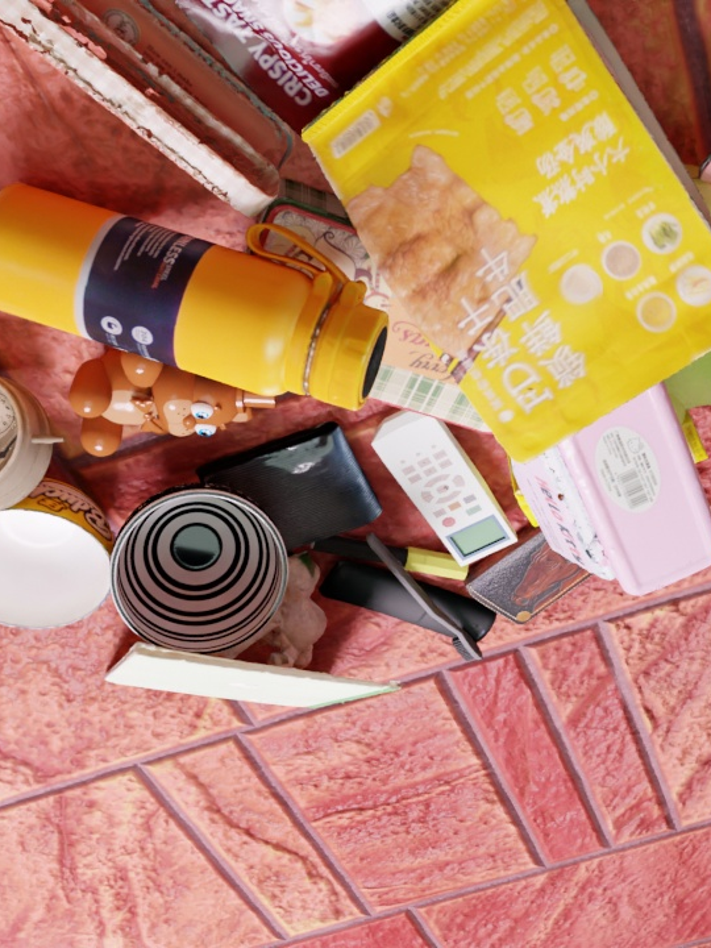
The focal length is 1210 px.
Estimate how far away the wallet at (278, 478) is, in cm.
88.2
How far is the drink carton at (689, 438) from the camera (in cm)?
86.7
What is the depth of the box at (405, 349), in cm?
78.1
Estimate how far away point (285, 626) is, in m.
0.888
